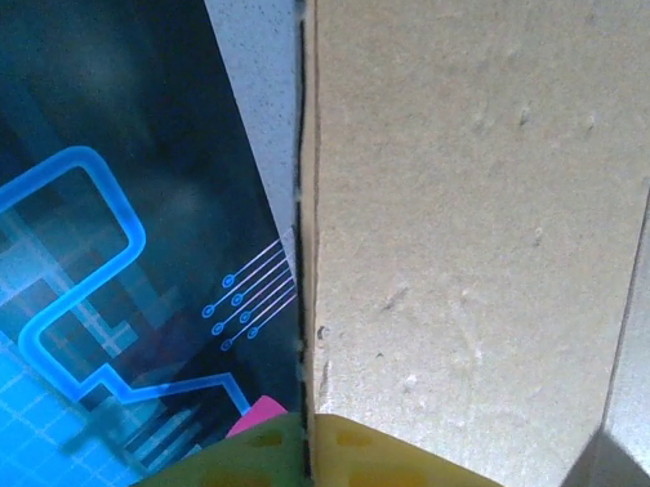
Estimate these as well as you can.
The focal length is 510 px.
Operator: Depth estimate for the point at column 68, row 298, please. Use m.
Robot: It's roughly 0.449 metres from the lens.
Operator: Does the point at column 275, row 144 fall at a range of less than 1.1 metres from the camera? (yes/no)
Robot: yes
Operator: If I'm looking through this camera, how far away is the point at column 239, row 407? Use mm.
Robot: It's about 729 millimetres away.
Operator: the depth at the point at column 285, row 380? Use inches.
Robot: 31.2 inches, roughly.
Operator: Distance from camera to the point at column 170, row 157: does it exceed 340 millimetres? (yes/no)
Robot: yes
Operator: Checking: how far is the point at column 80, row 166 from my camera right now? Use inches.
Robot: Looks like 16.1 inches.
